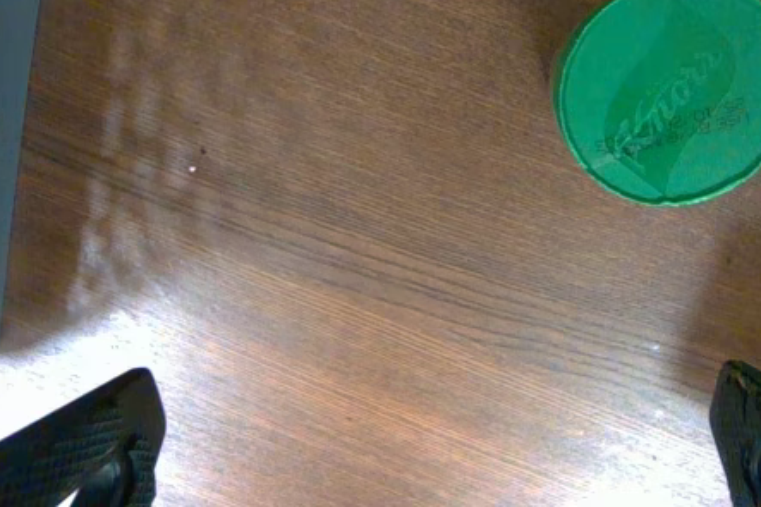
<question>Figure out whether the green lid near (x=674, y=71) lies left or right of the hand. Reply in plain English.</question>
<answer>Right, that's it.</answer>
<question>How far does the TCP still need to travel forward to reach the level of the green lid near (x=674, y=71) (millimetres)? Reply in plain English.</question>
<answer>Looks like 86 millimetres.</answer>
